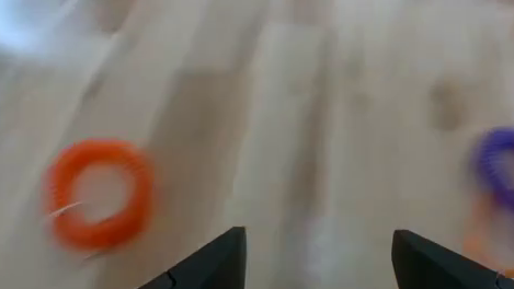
If the camera pans right, will the orange coil at pixel x=100, y=192 drift toward the middle of the frame?
Answer: No.
Which side edge, left or right, would the orange coil at pixel x=100, y=192 leave the frame through if it took the shortest horizontal path out?
Answer: Left.
